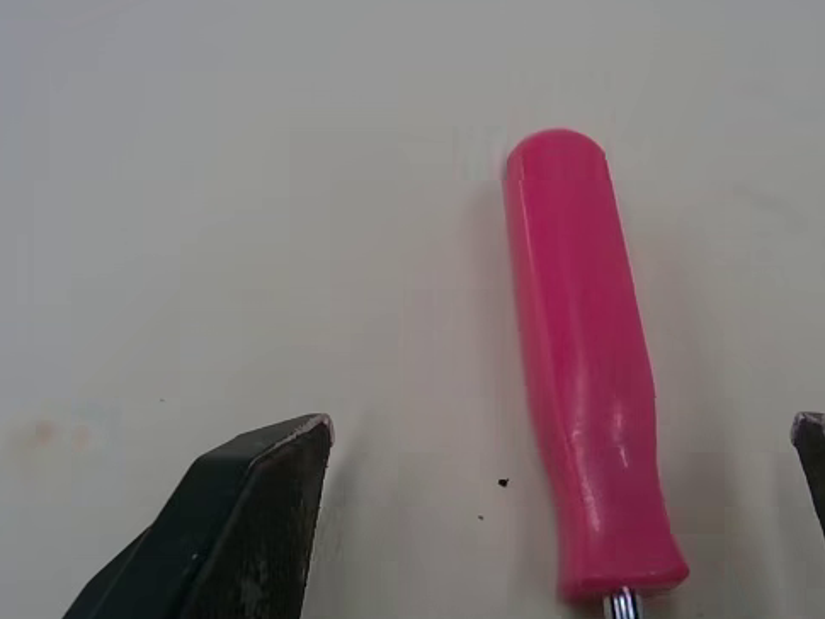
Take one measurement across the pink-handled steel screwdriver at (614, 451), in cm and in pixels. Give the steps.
Physical span ≈ 1.8 cm
Endpoints: (545, 464), (655, 444)
Apparent span = sqrt((655 - 545)^2 + (464 - 444)^2) = 112 px
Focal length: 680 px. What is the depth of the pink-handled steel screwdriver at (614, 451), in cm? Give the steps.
Distance = focal length * physical span / apparent span = 680 * 1.8 / 112 = 10.9 cm
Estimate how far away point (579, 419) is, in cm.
10.5
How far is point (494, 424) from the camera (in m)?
0.121
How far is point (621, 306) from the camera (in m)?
0.114
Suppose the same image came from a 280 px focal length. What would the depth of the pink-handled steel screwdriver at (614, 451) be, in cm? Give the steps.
Distance = focal length * physical span / apparent span = 280 * 1.8 / 112 = 4.5 cm
